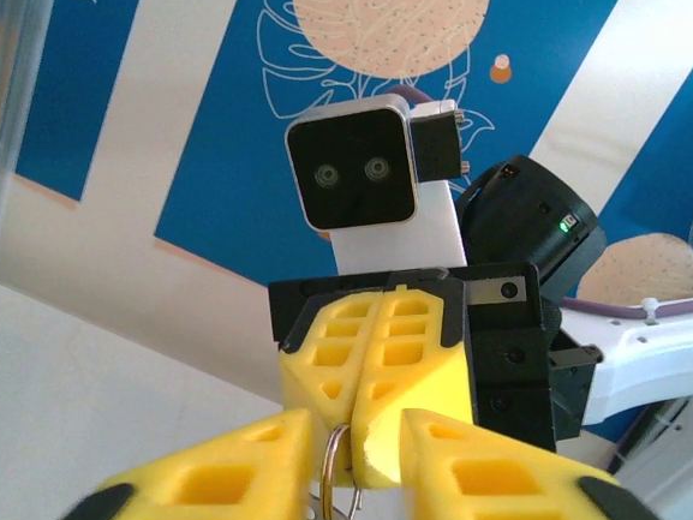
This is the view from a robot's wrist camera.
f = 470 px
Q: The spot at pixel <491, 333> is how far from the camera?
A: Roughly 0.173 m
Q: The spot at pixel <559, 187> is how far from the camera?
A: Roughly 0.227 m
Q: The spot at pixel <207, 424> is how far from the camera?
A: Roughly 0.577 m
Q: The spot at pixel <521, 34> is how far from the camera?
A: Roughly 0.569 m
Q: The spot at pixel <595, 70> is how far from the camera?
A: Roughly 0.577 m
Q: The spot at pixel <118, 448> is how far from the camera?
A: Roughly 0.493 m
